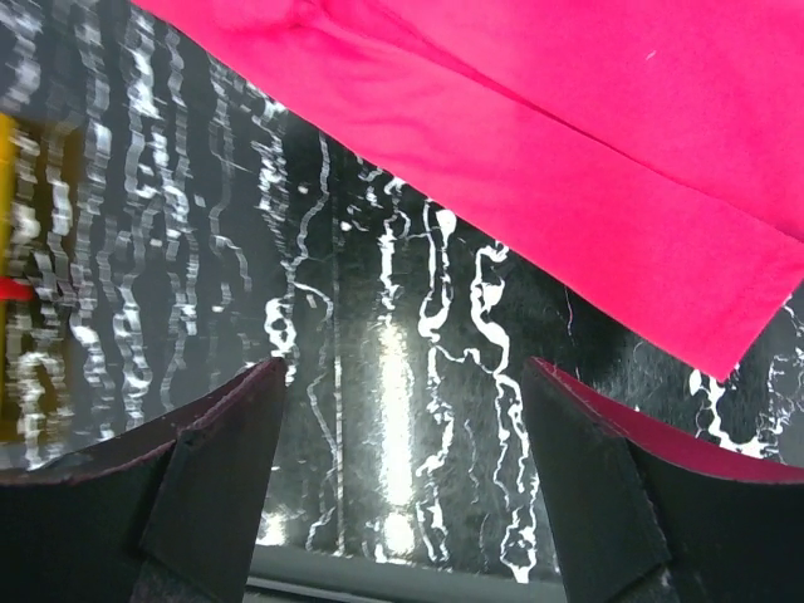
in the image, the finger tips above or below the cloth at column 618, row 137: below
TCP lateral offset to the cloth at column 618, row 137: right 14 cm
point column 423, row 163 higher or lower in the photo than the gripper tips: higher
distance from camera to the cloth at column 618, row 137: 31 cm
